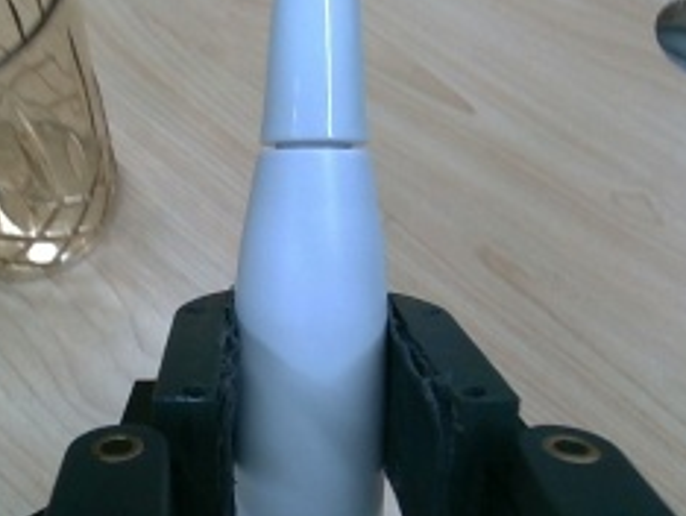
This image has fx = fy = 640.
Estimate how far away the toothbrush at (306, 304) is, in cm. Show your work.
True size ~ 2.2 cm
Edges: (235, 304), (385, 305)
Size in pixels = sqrt((385 - 235)**2 + (305 - 304)**2) = 150 px
Depth = focal length * true size / size in pixels = 640 * 2.2 / 150 = 9.4 cm
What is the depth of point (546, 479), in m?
0.065
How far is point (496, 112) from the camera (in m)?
0.259
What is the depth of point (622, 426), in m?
0.218
